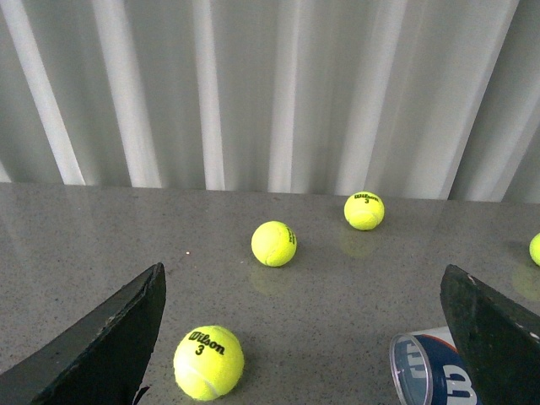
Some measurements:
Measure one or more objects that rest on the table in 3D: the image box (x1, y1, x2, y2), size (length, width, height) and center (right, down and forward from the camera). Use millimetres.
1. yellow tennis ball: [173, 326, 245, 401]; [64, 50, 64]; [-58, 164, 321] mm

